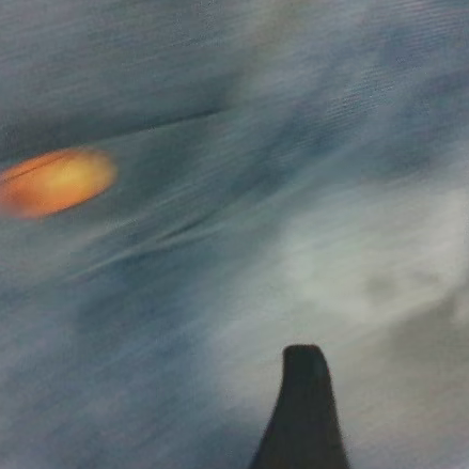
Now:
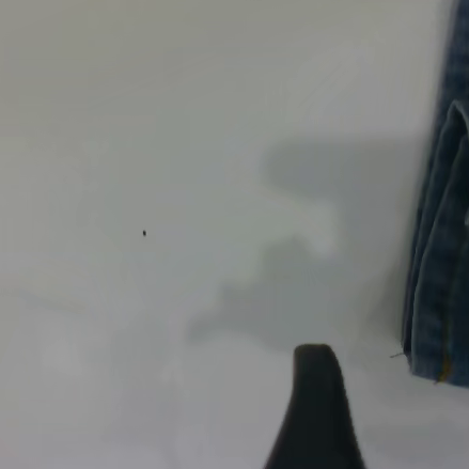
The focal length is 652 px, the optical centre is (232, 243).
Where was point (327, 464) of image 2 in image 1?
on the gripper
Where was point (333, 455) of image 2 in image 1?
on the gripper
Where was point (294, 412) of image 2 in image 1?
on the gripper
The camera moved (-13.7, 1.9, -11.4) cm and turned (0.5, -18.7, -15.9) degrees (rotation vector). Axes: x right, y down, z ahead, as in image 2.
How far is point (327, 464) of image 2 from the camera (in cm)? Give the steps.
Same point in image 1: it moves with the camera, so can't triangulate
Estimated depth ≈ 8.7 cm
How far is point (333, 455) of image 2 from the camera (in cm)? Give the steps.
Same point in image 1: it moves with the camera, so can't triangulate
Estimated depth ≈ 8.9 cm
